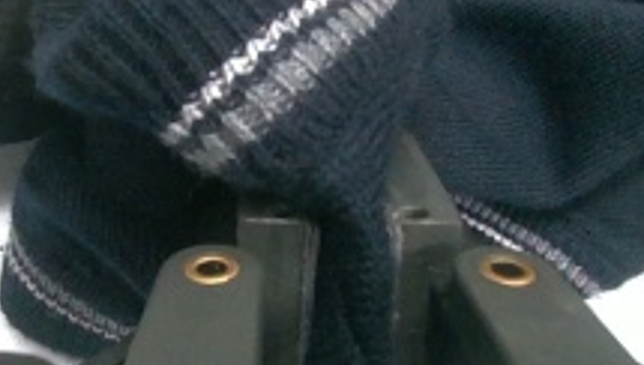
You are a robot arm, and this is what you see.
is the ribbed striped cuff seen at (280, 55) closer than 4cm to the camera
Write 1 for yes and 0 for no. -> 0
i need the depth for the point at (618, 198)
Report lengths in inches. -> Approximately 7in.
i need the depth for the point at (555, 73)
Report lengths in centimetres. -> Close to 16cm.
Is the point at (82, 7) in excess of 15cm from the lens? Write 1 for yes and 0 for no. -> 0
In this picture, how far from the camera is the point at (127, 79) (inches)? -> The depth is 3in.
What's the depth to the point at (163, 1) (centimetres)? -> About 8cm from the camera.
